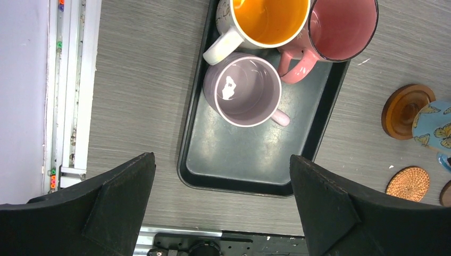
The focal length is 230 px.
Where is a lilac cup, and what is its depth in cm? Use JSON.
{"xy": [241, 90], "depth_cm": 38.1}
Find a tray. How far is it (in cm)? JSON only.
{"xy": [256, 160], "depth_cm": 42.6}
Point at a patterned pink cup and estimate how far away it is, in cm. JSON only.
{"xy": [340, 27], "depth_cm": 31.2}
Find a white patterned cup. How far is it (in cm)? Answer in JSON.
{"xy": [266, 22], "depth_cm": 34.4}
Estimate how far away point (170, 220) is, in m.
0.434
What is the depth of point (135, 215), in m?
0.117
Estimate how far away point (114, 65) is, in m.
0.338
